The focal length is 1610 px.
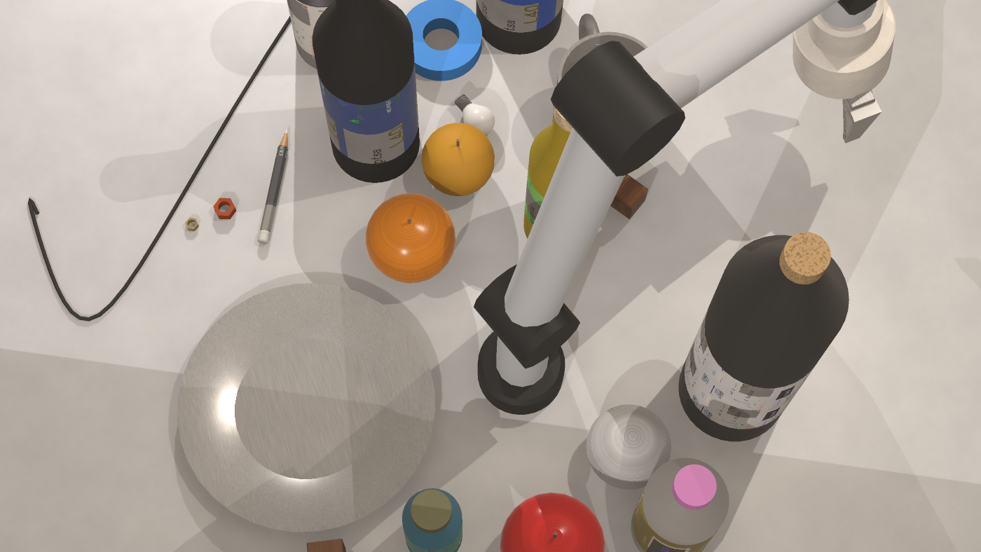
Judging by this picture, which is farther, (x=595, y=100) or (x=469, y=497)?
(x=469, y=497)

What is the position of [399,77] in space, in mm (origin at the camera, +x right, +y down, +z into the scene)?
(-69, -150, 1219)

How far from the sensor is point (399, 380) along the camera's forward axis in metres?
1.31

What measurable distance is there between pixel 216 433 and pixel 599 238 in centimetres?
35.6

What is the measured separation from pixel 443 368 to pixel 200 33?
1.236 ft

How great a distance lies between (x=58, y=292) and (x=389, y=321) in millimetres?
277

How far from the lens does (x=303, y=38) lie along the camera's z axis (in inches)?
53.74

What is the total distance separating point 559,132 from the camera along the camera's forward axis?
3.843ft

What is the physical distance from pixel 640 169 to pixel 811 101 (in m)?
0.17

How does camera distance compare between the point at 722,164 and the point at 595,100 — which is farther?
the point at 722,164

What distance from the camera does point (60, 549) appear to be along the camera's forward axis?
1.27 metres

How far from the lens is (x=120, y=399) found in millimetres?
1308

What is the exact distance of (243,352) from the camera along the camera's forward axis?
1.31 metres

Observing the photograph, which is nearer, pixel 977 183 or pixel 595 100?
pixel 595 100

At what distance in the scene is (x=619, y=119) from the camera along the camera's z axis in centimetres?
90.7

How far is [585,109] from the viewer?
3.009 ft

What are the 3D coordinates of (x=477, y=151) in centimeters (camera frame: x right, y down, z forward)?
(-1.1, -10.3, 133.0)
